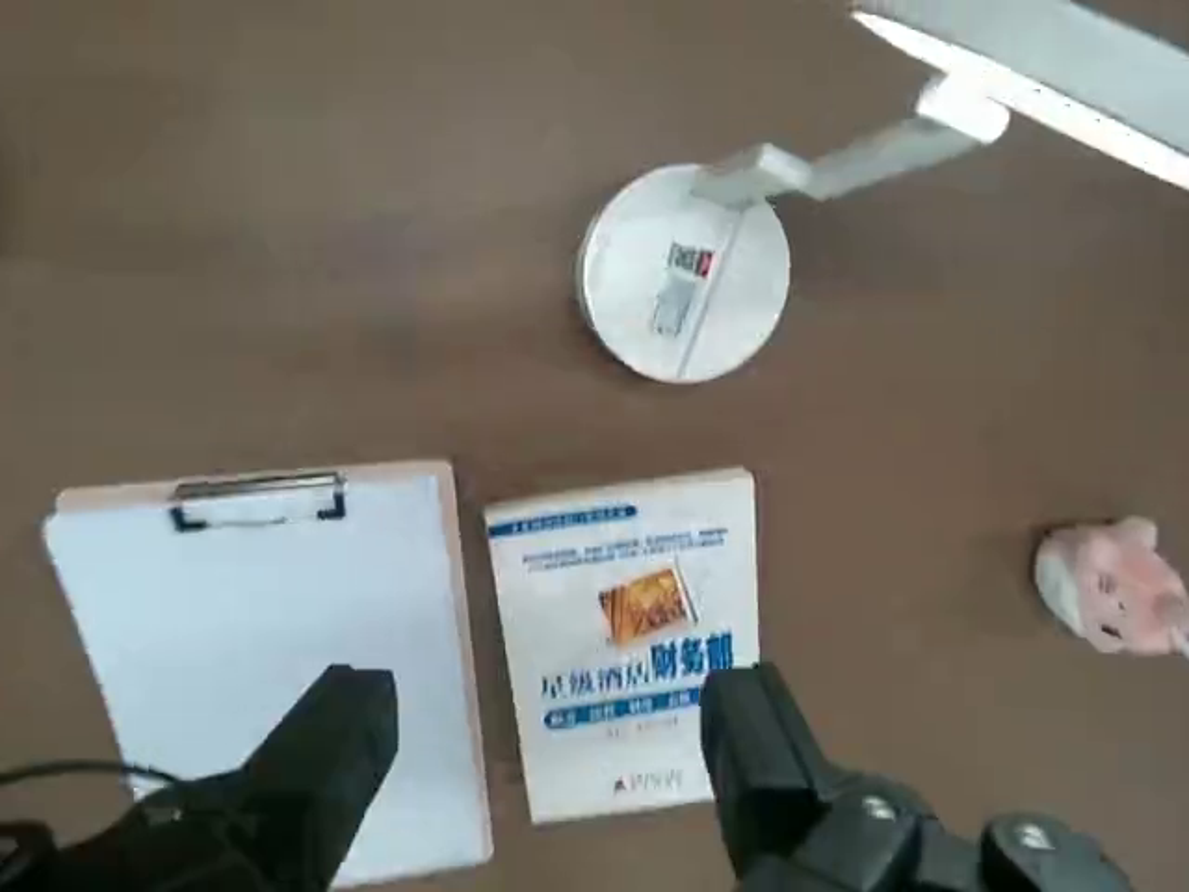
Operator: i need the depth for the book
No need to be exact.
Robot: approximately 48 cm
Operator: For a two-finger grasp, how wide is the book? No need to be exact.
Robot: approximately 17 cm
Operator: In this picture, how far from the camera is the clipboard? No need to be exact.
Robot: approximately 44 cm
